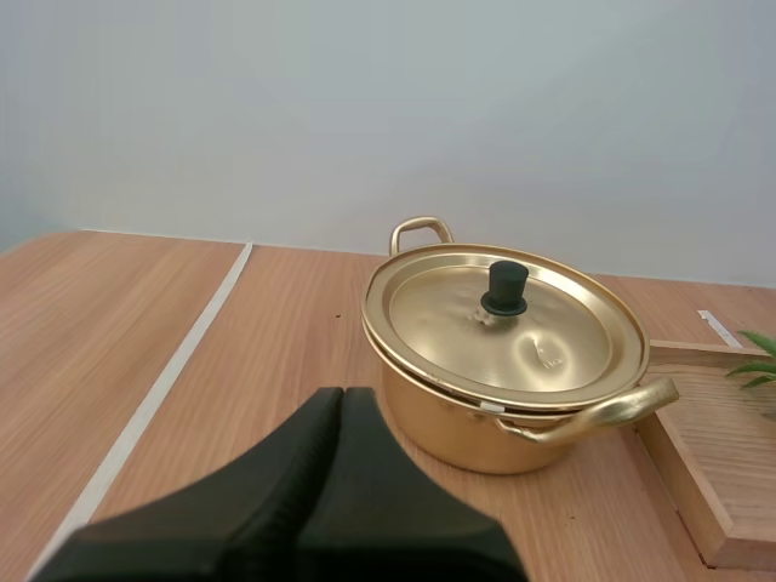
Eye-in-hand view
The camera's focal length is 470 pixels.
1. Suppose a drawer is sized exactly for the pot at pixel <513, 357>. Could the black knob at pixel <505, 302> go in it?
Yes.
2. The black knob at pixel <505, 302> is bigger than the pot at pixel <513, 357> in real life: false or true?
False.
3. Suppose the pot at pixel <513, 357> gets nudged to the right in the picture; would it end up more centred?
No.
4. If the photo were rotated 360 degrees, which side would the gold lid at pixel <575, 351> end up on, right or left?
Right.
